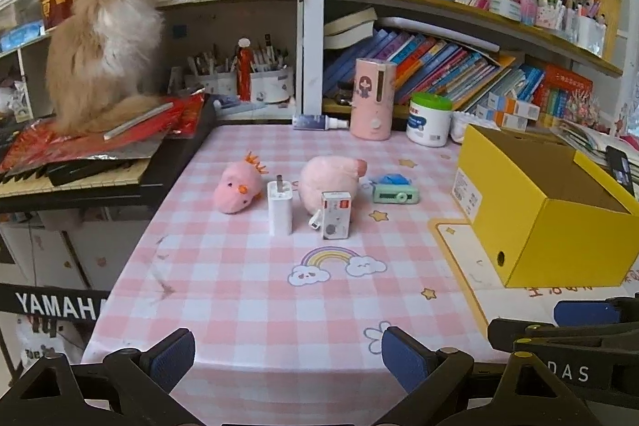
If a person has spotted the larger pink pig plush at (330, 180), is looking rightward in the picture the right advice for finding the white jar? Yes
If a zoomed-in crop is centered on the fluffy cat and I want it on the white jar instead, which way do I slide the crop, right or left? Right
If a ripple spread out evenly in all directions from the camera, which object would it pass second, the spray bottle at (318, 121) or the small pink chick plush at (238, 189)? The spray bottle
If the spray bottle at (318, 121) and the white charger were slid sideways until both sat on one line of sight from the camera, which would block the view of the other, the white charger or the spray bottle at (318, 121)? The white charger
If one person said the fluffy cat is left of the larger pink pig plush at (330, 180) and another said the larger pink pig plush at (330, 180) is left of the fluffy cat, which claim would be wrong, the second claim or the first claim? The second claim
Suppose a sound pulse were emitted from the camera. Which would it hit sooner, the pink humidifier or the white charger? The white charger
